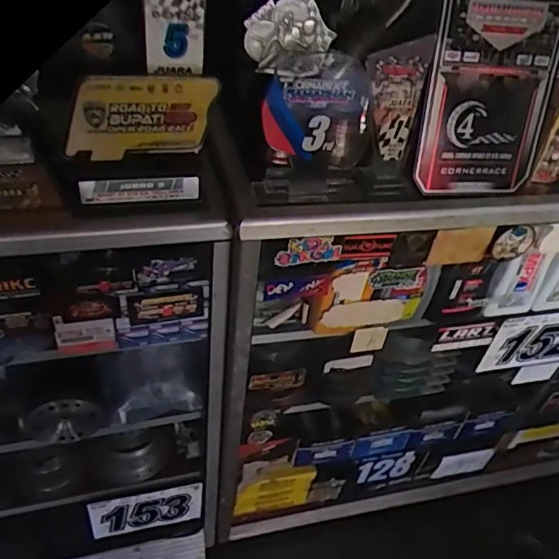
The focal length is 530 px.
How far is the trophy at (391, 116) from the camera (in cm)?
70.6
